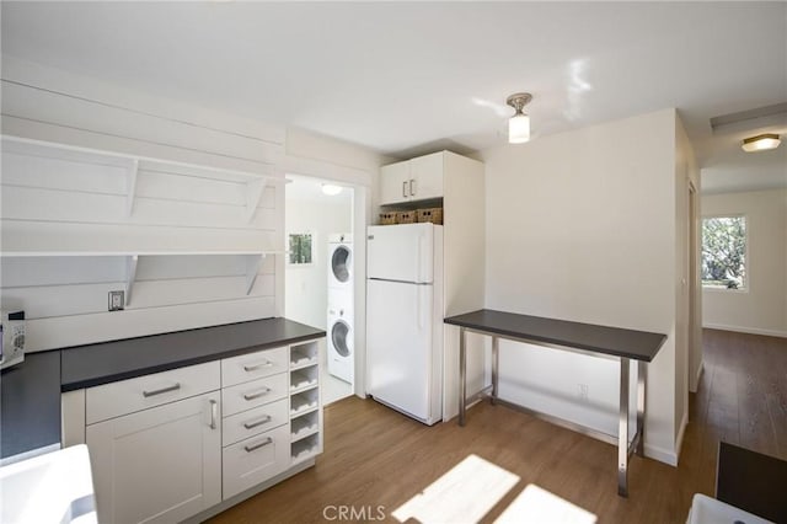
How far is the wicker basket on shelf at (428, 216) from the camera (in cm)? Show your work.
Edge pixels: (417, 216), (443, 215)
Physical size ≈ 21.8 cm
Size in pixels = sqrt((443 - 417)^2 + (216 - 215)^2) = 26 px
Focal length ≈ 330 px
Distance from the camera = focal length * physical size / size in pixels = 330 * 21.8 / 26 = 276.7 cm
